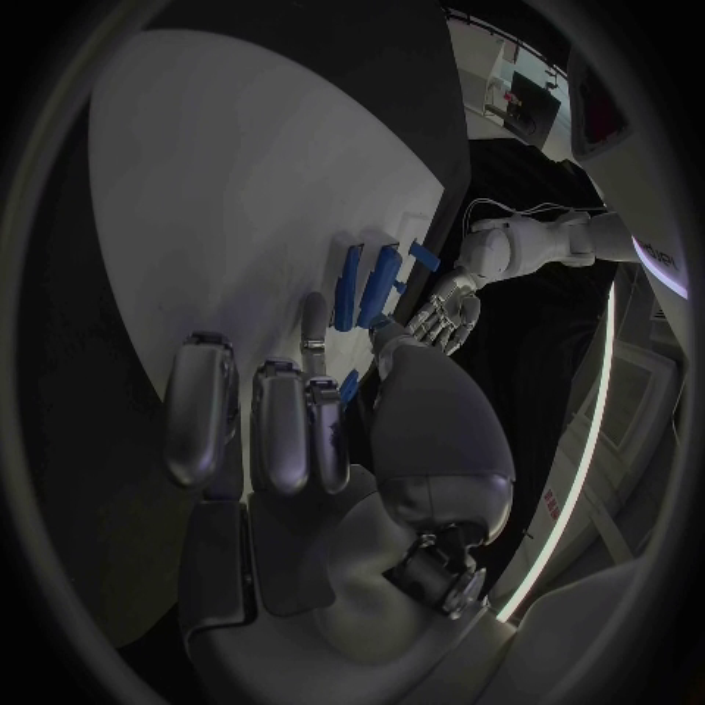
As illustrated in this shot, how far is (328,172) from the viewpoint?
0.09 m

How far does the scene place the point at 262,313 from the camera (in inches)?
3.95

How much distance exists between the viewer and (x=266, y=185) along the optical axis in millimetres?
64

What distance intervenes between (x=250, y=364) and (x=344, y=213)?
95mm

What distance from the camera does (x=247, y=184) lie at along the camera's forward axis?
0.189ft

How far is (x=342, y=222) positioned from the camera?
0.12 m

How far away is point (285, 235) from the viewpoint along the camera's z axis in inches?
3.39

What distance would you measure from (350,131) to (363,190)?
37mm

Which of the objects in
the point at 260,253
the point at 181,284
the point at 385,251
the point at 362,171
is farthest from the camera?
the point at 385,251

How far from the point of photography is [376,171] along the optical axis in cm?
11.4

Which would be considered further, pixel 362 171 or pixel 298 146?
pixel 362 171

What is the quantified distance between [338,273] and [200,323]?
0.10 m

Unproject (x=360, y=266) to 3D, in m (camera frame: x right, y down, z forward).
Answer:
(0.012, -0.059, 0.166)

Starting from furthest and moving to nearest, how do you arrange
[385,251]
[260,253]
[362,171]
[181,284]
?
[385,251], [362,171], [260,253], [181,284]

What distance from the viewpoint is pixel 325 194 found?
92mm

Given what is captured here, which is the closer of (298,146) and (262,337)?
(298,146)

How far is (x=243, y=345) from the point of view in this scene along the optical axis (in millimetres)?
99

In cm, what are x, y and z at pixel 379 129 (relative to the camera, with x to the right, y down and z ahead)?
(2.1, -11.2, 9.4)

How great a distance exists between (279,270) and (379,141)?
0.09m

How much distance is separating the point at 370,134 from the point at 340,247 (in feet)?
0.21

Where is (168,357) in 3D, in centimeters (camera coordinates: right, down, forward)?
(-7.4, 0.2, 6.2)

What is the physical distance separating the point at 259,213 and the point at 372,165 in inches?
3.33
